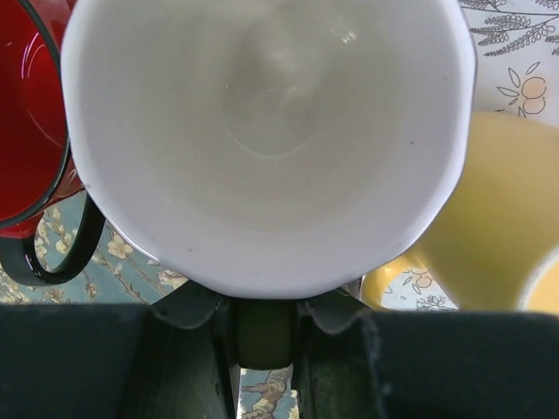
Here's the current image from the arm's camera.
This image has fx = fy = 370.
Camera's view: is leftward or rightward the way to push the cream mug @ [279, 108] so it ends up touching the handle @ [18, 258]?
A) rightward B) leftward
B) leftward
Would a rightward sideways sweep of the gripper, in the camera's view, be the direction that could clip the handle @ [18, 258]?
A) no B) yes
A) no
